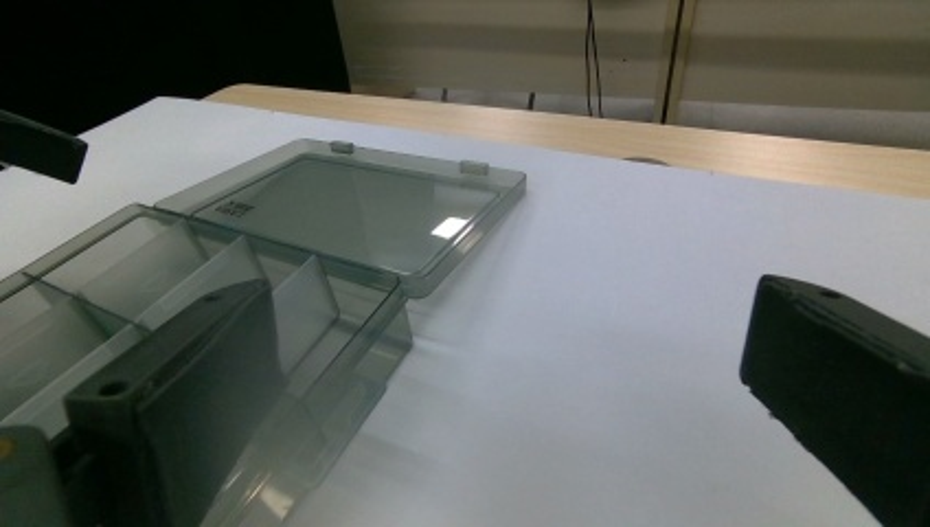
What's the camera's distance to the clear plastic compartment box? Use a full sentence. The range from the camera to the clear plastic compartment box is 11.6 inches.
